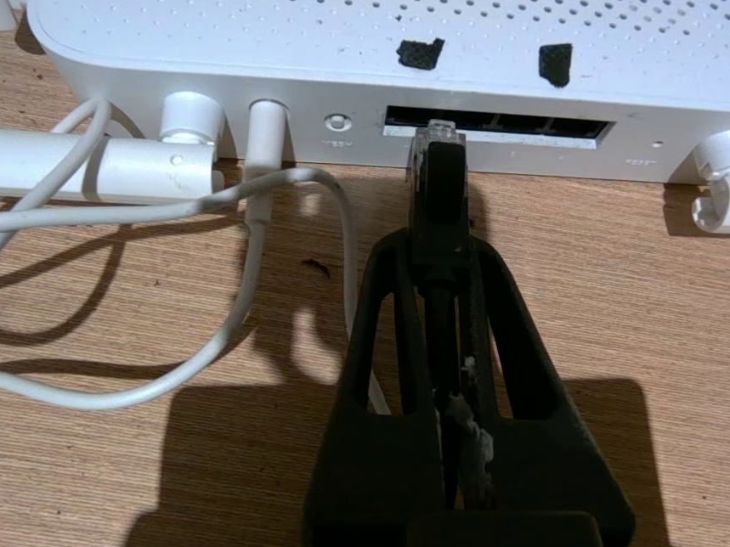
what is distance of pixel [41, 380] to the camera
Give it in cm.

About 11.9 cm

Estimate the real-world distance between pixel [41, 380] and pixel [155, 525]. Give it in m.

About 0.040 m

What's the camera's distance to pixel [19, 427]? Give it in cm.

About 11.5 cm

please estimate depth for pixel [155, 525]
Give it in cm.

About 11.0 cm

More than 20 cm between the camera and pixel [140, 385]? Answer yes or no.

No

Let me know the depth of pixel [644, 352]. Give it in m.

About 0.130 m

